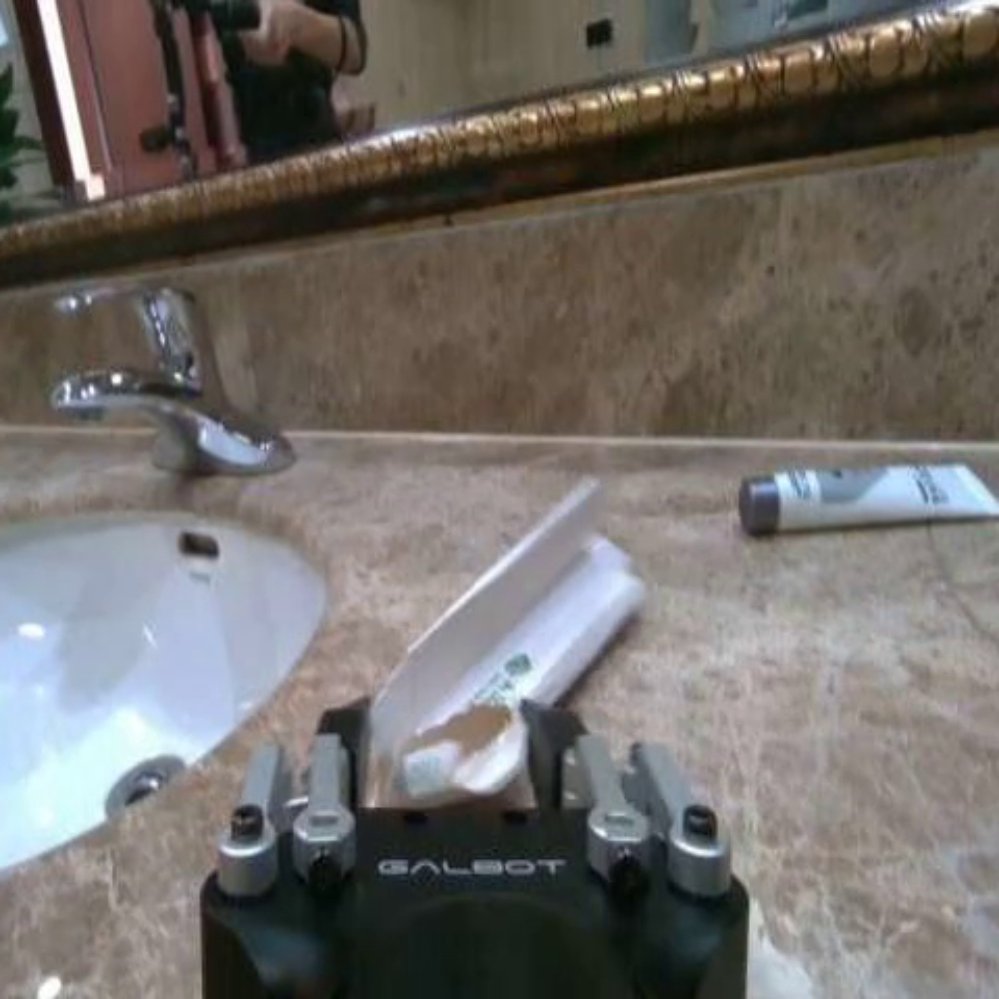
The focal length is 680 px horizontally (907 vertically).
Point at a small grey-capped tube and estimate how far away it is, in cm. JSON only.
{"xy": [868, 498], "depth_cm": 32.9}
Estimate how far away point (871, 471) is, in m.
0.336
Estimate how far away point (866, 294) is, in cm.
39.0
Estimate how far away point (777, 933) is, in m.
0.176
